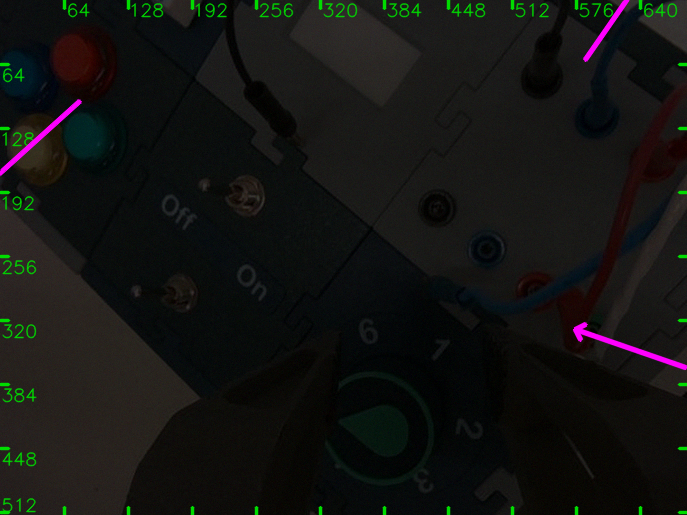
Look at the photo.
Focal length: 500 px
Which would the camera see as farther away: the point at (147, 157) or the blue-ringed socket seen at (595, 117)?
the point at (147, 157)
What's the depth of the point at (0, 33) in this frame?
~24.6 cm
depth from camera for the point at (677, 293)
~15.3 cm
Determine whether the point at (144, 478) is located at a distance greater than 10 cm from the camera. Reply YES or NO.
NO
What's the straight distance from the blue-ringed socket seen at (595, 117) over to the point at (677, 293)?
~6.3 cm
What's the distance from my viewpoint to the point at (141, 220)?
~22.6 cm
